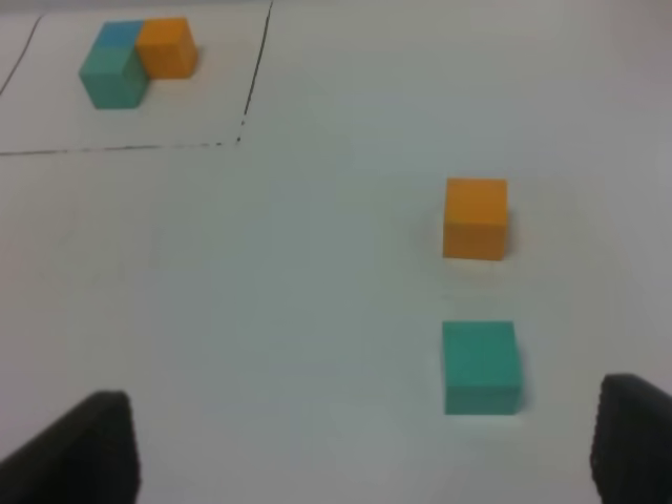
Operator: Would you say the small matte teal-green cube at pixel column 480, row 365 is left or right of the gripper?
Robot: Right
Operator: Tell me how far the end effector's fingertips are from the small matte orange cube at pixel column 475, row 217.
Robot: 311 millimetres
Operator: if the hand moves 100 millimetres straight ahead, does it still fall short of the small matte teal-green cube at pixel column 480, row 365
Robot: Yes
